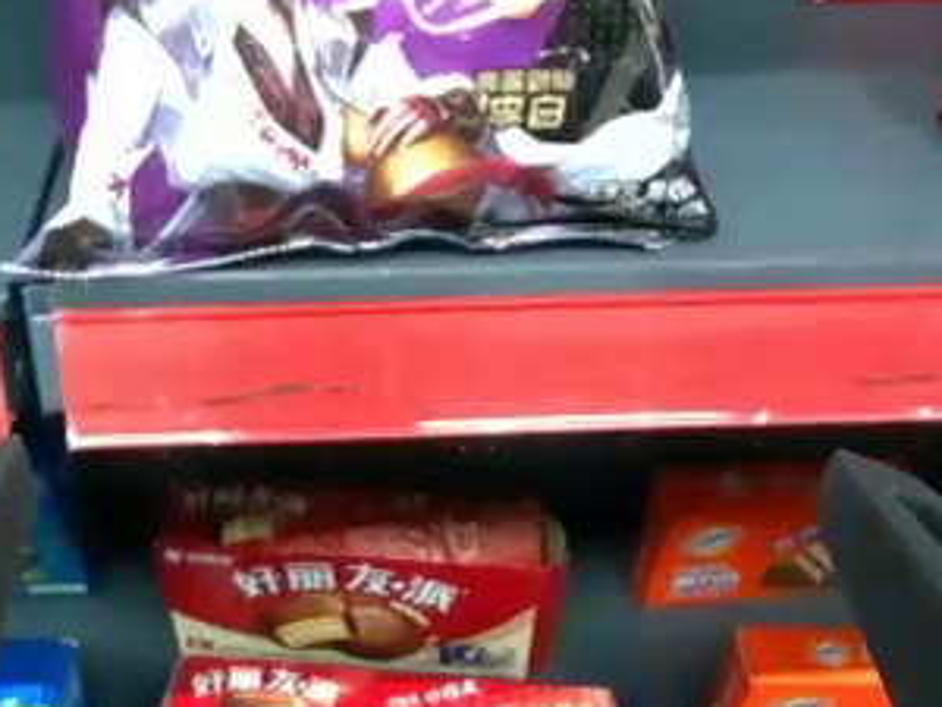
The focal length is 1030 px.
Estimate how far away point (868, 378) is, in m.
0.302
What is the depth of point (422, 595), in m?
0.664
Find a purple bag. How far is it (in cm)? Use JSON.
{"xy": [365, 86], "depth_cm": 25.8}
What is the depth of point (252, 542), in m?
0.662
